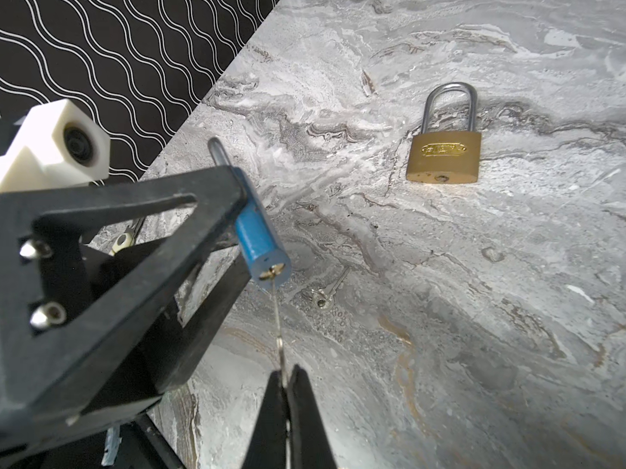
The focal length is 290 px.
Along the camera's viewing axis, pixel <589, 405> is 18.2cm out.
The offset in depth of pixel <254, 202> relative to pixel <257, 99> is -32.9cm.
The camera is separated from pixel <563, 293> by 20.8cm.
